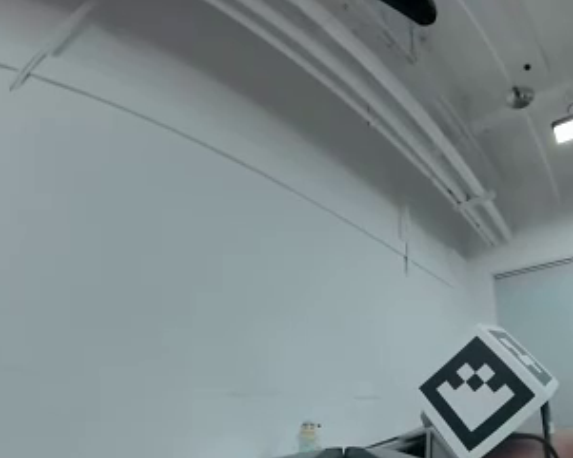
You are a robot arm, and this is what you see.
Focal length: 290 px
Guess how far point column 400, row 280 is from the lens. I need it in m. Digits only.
1.944
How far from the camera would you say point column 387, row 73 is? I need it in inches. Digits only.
59.8
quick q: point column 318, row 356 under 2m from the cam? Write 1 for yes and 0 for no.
1
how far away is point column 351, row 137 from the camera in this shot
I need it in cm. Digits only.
225.7
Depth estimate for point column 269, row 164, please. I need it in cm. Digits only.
163.4
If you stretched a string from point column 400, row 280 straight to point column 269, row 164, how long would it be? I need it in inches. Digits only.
47.1
